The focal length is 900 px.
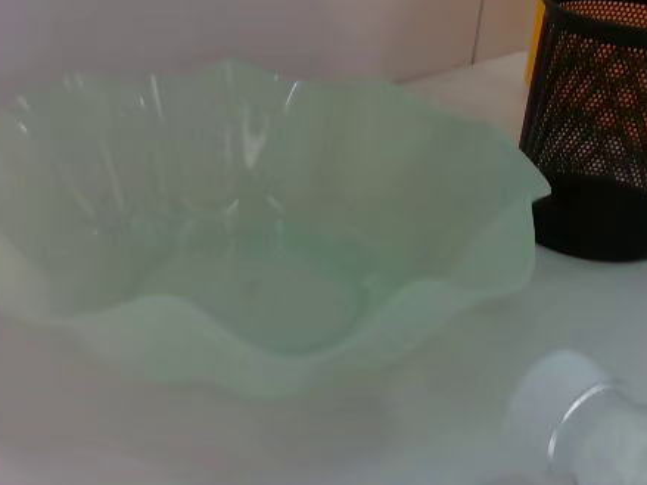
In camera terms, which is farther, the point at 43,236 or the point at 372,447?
the point at 43,236

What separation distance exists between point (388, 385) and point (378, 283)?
6.4 centimetres

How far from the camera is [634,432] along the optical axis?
0.706 feet

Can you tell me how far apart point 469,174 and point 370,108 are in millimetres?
64

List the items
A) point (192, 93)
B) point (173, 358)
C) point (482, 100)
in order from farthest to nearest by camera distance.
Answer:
point (482, 100), point (192, 93), point (173, 358)

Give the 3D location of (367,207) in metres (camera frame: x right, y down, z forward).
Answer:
(0.020, -0.016, 0.397)

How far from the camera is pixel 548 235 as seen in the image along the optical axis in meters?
0.396

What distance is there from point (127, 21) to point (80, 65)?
0.031m

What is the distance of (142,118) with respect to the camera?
0.392 metres

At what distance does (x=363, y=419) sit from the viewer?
11.47 inches

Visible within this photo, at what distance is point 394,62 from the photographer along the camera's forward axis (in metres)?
0.575

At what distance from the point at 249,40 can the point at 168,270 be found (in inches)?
6.78

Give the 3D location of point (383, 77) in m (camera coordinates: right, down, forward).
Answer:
(0.039, -0.105, 0.574)

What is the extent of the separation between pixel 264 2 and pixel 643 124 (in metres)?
0.216

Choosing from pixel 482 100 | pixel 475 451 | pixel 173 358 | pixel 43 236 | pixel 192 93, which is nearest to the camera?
pixel 173 358

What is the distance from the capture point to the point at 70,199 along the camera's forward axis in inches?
14.11

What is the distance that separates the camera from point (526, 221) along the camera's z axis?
0.320 meters

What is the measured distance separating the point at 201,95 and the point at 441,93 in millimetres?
216

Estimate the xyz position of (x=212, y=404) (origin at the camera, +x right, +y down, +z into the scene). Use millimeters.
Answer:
(-36, 53, 294)

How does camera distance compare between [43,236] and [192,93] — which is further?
[192,93]

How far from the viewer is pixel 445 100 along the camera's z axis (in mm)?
565

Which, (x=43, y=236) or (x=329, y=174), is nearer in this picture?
(x=43, y=236)

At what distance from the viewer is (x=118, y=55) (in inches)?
17.20
